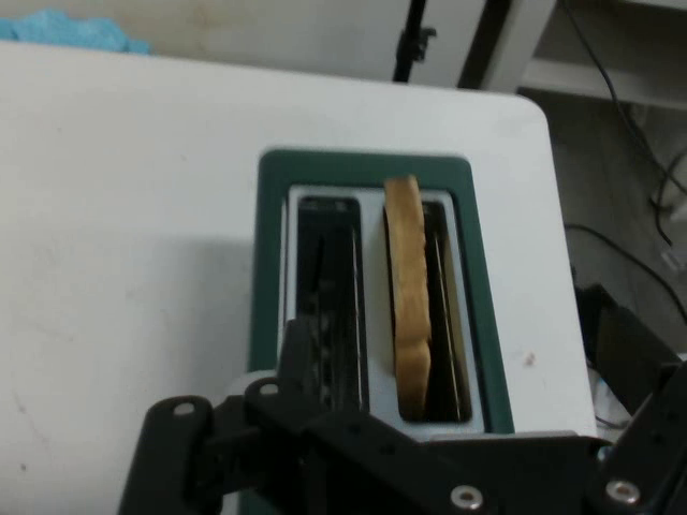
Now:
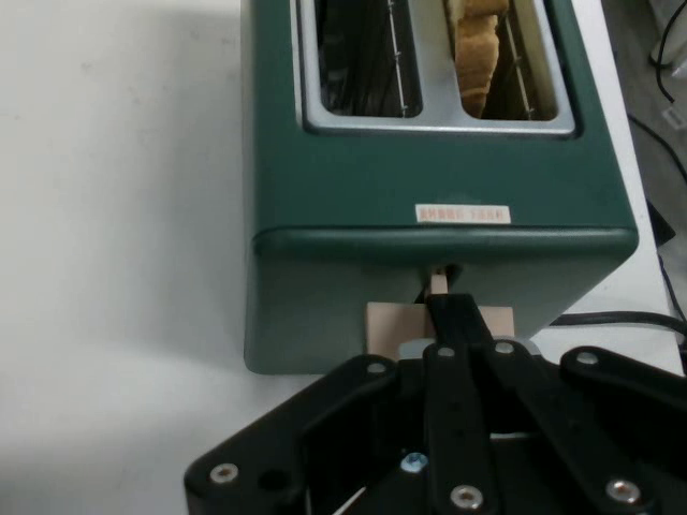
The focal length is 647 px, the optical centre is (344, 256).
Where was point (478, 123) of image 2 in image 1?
[411, 425]
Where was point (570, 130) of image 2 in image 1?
[481, 430]
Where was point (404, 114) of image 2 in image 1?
[360, 405]
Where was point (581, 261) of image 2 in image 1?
out of view
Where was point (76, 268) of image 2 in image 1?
[109, 475]
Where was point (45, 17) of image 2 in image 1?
[99, 249]
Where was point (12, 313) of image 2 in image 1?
out of view
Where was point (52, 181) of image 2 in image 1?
[95, 396]
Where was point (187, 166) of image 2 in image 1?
[204, 380]
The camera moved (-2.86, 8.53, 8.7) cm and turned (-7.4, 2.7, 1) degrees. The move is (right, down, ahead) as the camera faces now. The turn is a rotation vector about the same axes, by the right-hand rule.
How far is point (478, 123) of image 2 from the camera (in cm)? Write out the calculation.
Match in image 1: (411, 425)
Lens distortion: small
Without the rotation = (411, 425) rotated by (7.4, -2.7, -1) degrees = (381, 337)
Disparity in y = 337 − 123 = 214 px
Pixels from centre = 337 − 256 = 81 px
Depth = (focal length × move down − pixels from centre × move ahead) / disparity = (647 × 8.53 − 81 × 8.7) / 214 = (5518.91 − 704.7) / 214 = 4814.21 / 214 = 22.5 cm
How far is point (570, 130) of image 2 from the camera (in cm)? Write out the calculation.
Match in image 1: (481, 430)
Lens distortion: small
Without the rotation = (481, 430) rotated by (7.4, -2.7, -1) degrees = (449, 340)
Disparity in y = 340 − 130 = 210 px
Pixels from centre = 340 − 256 = 84 px
Depth = (focal length × move down − pixels from centre × move ahead) / disparity = (647 × 8.53 − 84 × 8.7) / 210 = (5518.91 − 730.8) / 210 = 4788.11 / 210 = 22.8 cm
